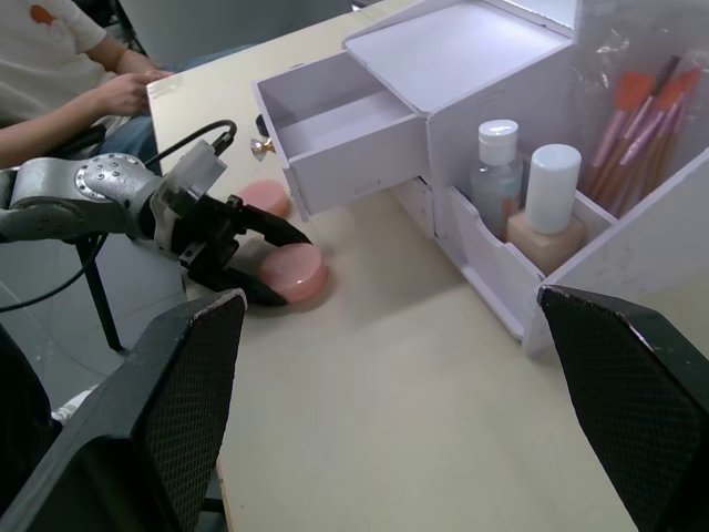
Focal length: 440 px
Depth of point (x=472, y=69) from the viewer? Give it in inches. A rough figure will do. 12 in.
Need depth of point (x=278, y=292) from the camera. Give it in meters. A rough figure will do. 0.34 m.
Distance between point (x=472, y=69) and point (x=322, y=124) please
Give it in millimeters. 134 mm.
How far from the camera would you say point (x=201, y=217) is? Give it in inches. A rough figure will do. 13 in.
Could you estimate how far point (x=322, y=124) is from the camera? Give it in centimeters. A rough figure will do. 37 cm.
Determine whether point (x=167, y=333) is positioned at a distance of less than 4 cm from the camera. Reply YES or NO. NO.
